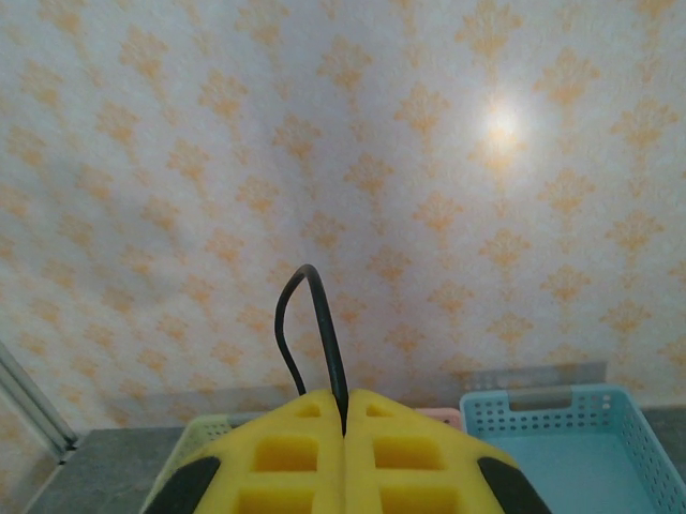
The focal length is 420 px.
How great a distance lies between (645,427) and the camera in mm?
480

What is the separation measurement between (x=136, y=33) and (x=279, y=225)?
262 millimetres

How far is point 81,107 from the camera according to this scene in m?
0.50

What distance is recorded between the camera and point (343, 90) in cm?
44.8

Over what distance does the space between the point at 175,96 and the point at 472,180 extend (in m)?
0.35

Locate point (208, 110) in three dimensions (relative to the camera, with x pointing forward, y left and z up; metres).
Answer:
(0.480, 0.160, 0.164)

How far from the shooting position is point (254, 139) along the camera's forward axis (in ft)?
1.60

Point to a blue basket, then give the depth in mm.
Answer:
(556, 399), 554 mm

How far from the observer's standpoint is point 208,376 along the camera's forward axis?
27.55 inches

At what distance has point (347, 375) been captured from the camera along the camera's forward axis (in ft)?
2.14

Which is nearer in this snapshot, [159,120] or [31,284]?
[159,120]

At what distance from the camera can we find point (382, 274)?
0.55 m

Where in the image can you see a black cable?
(326, 333)

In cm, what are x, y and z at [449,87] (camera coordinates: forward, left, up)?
(43.0, -10.5, 17.1)

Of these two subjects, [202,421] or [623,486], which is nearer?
[623,486]

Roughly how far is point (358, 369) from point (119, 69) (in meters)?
0.51

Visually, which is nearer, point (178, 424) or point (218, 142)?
point (218, 142)

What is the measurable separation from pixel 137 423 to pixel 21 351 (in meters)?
0.24

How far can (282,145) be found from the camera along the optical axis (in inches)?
19.18
